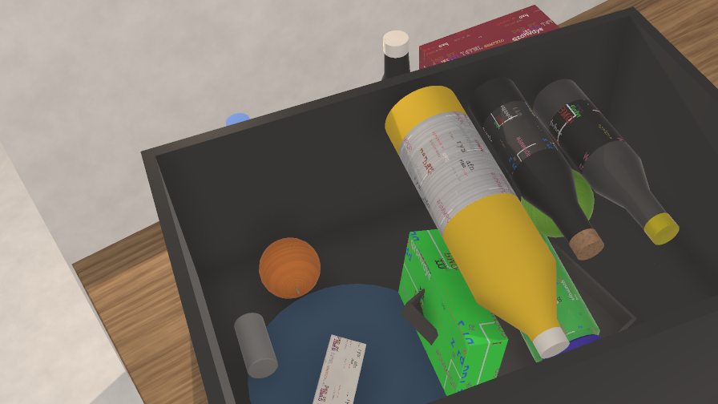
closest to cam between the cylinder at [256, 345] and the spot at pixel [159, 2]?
The cylinder at [256, 345].
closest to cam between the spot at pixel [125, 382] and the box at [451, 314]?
The box at [451, 314].
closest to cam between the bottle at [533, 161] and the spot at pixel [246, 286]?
The bottle at [533, 161].
